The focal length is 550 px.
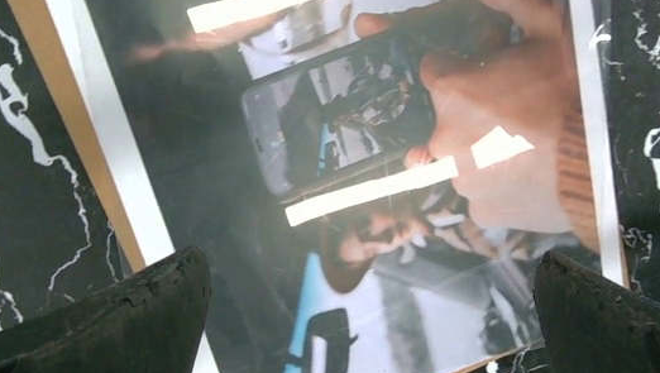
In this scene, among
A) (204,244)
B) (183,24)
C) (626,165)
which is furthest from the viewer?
(626,165)

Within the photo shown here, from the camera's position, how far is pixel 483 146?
0.335 meters

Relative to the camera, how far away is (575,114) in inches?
13.44

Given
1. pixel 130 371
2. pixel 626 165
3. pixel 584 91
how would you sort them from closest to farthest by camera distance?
pixel 130 371 < pixel 584 91 < pixel 626 165

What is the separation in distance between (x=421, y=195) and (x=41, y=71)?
0.702 ft

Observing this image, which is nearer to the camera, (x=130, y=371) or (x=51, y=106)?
(x=130, y=371)

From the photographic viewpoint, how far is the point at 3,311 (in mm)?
306

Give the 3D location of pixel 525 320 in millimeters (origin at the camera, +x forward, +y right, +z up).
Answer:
(368, 136, -93)

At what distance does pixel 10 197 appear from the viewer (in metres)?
0.294

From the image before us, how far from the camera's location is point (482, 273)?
0.354 m

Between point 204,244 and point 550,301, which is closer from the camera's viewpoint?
point 550,301

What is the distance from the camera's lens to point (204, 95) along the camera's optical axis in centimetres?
29.7

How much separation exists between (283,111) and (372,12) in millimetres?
74

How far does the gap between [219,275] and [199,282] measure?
0.179m

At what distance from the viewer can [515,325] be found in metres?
0.368

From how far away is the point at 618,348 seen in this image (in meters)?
0.092

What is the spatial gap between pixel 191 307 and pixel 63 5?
20.4 cm

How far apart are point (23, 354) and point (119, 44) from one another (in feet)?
0.767

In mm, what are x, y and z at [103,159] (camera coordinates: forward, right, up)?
(295, -117, 14)

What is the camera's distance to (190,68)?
0.961 ft

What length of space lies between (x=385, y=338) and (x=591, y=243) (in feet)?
0.517

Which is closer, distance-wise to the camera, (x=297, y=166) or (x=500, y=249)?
(x=297, y=166)

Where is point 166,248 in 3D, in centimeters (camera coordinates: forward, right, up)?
(31.1, -9.0, -3.4)
